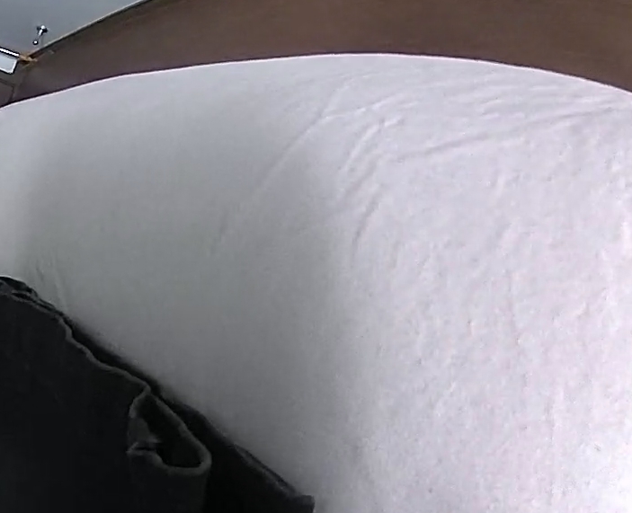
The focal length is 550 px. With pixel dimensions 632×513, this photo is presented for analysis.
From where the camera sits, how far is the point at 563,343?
10.1 cm

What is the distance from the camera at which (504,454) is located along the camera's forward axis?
0.324ft

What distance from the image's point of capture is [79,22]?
200.6 cm

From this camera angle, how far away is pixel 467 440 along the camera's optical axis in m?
0.104

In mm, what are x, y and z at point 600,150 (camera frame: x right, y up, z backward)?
(64, 26, -110)

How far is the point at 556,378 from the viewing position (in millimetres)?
99

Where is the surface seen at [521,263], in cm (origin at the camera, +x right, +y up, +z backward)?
(4.4, 0.0, -11.2)

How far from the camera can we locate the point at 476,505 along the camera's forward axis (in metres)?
0.098

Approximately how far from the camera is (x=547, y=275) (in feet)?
0.353

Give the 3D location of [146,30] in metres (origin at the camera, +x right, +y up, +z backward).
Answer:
(-0.539, 0.835, -1.808)

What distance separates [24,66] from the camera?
8.905 feet

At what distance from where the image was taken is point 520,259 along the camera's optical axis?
0.112 metres
